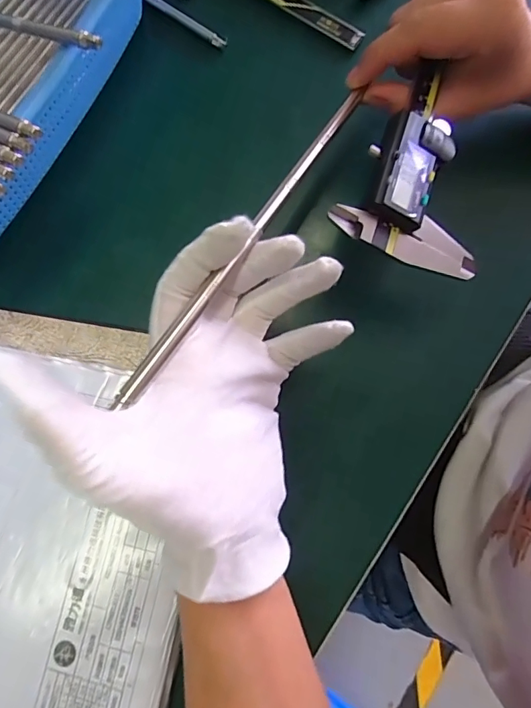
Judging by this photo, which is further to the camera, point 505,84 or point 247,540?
point 505,84

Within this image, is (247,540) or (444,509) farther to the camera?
(444,509)

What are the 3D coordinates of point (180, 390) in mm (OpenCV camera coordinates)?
(-36, 13, 186)

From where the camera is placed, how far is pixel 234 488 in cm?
19.0

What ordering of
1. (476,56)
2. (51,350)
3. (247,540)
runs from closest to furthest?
(247,540)
(476,56)
(51,350)

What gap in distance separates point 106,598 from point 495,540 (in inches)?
8.73

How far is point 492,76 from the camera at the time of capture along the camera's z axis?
0.768 ft

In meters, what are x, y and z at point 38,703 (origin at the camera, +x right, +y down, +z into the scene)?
(-0.108, 0.160, 0.227)

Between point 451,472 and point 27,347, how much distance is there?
0.313 meters

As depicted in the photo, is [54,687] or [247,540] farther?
[54,687]

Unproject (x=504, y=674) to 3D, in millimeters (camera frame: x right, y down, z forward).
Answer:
(141, 189, 315)

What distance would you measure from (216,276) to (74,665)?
0.197m

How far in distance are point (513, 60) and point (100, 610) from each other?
0.346 m

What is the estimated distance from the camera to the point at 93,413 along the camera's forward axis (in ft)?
0.512

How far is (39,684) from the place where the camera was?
228 mm

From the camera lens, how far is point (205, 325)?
0.665ft

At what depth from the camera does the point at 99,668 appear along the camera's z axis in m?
0.231

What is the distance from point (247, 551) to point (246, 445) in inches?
1.61

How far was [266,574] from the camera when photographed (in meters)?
0.197

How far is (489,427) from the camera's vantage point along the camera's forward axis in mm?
358

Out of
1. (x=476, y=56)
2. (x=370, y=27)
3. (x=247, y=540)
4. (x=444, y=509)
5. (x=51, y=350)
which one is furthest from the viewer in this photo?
(x=444, y=509)

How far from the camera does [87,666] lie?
230 millimetres

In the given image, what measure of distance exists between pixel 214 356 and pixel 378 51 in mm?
177
